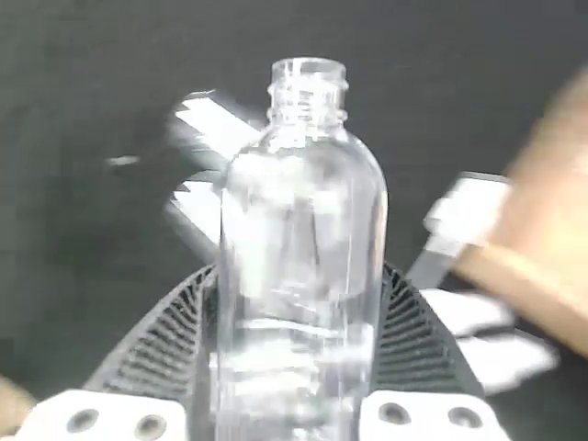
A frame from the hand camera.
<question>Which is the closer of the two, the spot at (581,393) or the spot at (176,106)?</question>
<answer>The spot at (581,393).</answer>
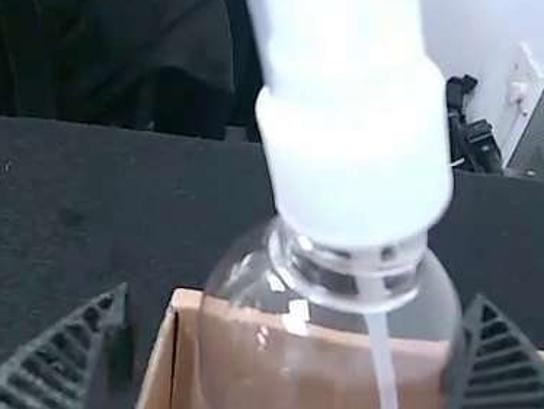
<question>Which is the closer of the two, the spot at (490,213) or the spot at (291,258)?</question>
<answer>The spot at (291,258).</answer>
